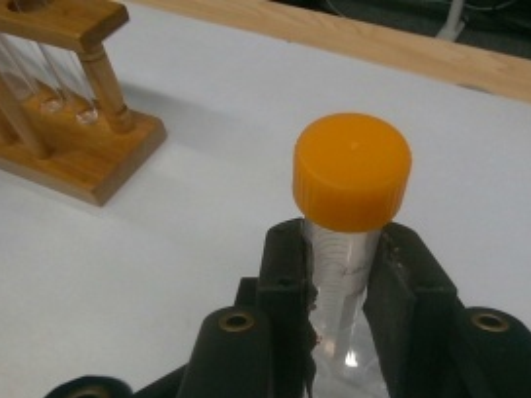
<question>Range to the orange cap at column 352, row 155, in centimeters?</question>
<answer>roughly 6.0 cm</answer>
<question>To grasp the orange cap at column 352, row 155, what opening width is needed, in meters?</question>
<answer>roughly 0.016 m</answer>
